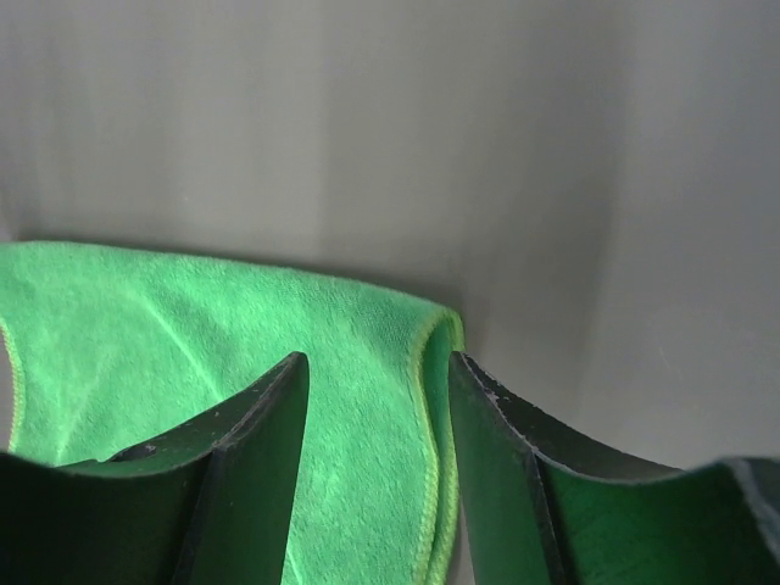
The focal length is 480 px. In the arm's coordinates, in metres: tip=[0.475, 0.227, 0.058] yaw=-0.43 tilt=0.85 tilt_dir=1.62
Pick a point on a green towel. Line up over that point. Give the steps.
Green towel: at (128, 341)
Going straight down, the gripper lands at: (418, 340)
Offset right in the picture ≈ -0.173 m
Offset up in the picture ≈ -0.022 m
Picture right, in the arm's axes = (cos(yaw), sin(yaw)) = (cos(-0.43), sin(-0.43)) = (0.909, -0.417)
Picture up, in the arm's axes = (-sin(yaw), cos(yaw)) = (0.417, 0.909)
Move = offset right × picture right + offset up × picture up = -0.173 × (0.909, -0.417) + (-0.022) × (0.417, 0.909) = (-0.166, 0.052) m
Goal = tip + move = (0.475, 0.227) + (-0.166, 0.052) = (0.309, 0.279) m
Length of the move = √((-0.166)² + 0.052²) = 0.174 m
Lined up before moving (within 0.02 m)? 0.174 ≥ 0.02, so no
